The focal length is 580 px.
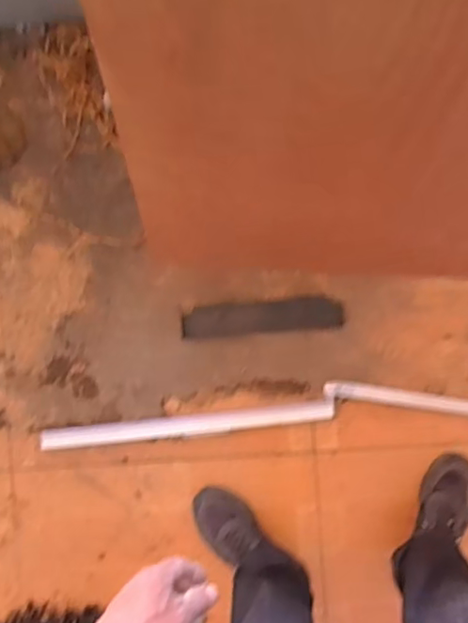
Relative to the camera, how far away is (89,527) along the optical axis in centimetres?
115.1

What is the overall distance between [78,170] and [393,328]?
68.4 cm

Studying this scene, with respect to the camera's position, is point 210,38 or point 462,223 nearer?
point 210,38

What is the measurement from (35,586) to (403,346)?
854mm

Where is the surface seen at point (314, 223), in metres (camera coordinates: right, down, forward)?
(0.142, -0.155, 1.021)

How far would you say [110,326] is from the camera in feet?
3.786

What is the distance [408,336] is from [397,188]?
30.9 cm

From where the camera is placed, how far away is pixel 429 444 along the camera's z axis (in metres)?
1.107

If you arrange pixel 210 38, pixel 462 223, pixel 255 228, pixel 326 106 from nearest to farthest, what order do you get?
pixel 210 38, pixel 326 106, pixel 462 223, pixel 255 228

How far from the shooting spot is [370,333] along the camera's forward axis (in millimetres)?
1096

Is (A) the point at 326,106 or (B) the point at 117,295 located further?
(B) the point at 117,295

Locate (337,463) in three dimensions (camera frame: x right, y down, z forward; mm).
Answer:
(199, 291, 1103)

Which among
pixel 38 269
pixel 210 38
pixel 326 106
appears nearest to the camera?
pixel 210 38

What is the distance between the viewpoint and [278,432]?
1122mm

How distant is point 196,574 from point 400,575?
0.563 metres

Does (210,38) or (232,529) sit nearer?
(210,38)

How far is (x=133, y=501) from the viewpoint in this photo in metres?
1.147

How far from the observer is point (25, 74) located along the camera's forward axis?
117.8cm

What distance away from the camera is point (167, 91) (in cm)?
79.8

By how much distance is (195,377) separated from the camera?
113.5 cm

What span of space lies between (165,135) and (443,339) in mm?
624

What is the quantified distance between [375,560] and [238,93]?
88.3cm

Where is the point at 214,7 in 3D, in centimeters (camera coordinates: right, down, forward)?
(-2.1, -34.5, 66.7)
